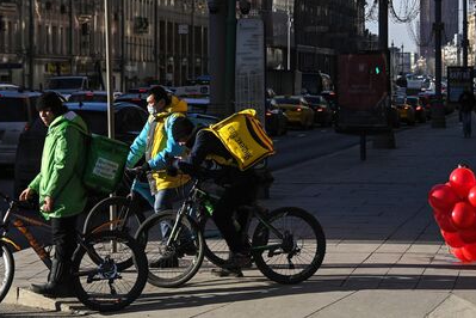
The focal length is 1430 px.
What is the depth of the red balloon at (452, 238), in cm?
1257.8
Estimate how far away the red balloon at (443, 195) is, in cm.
1264.1
